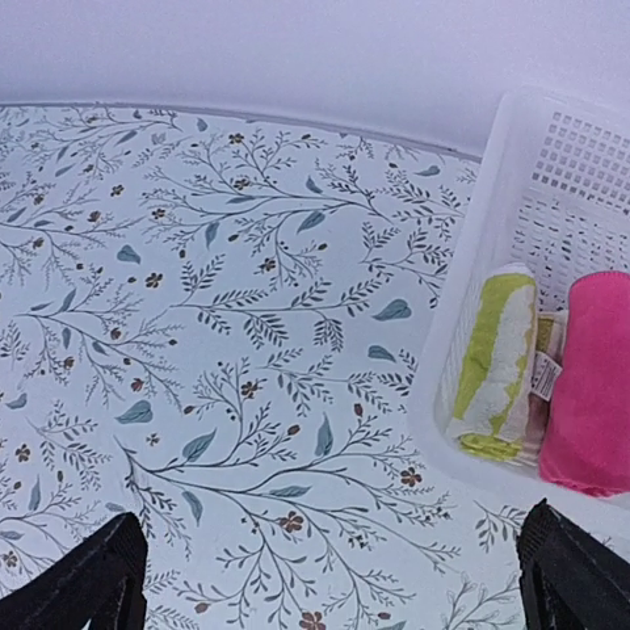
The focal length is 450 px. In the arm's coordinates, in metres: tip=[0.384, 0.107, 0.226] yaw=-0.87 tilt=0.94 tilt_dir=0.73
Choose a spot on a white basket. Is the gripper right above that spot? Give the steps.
White basket: pixel (580, 193)
Where the gripper would land: (347, 538)
Error right in the image ≈ 0.249 m
Error up in the image ≈ 0.291 m
Image right, in the arm's axes = (cos(yaw), sin(yaw)) = (cos(-0.87), sin(-0.87)) = (0.645, -0.764)
Image up, in the arm's axes = (-sin(yaw), cos(yaw)) = (0.764, 0.645)
Move = error right × image right + error up × image up = 0.249 × (0.645, -0.764) + 0.291 × (0.764, 0.645) = (0.383, -0.003) m
New position = tip + move = (0.384, 0.107) + (0.383, -0.003) = (0.767, 0.104) m
Distance to move = √(0.383² + (-0.003)²) = 0.383 m
Lined up (within 0.02 m)? 0.383 ≥ 0.02, so no
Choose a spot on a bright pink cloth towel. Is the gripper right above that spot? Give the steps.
Bright pink cloth towel: pixel (589, 449)
Where the gripper would land: (347, 538)
Error right in the image ≈ 0.152 m
Error up in the image ≈ 0.037 m
Image right, in the arm's axes = (cos(yaw), sin(yaw)) = (cos(-0.87), sin(-0.87)) = (0.645, -0.764)
Image up, in the arm's axes = (-sin(yaw), cos(yaw)) = (0.764, 0.645)
Move = error right × image right + error up × image up = 0.152 × (0.645, -0.764) + 0.037 × (0.764, 0.645) = (0.126, -0.092) m
New position = tip + move = (0.384, 0.107) + (0.126, -0.092) = (0.510, 0.015) m
Distance to move = √(0.126² + (-0.092)²) = 0.156 m
Lined up (within 0.02 m)? 0.156 ≥ 0.02, so no
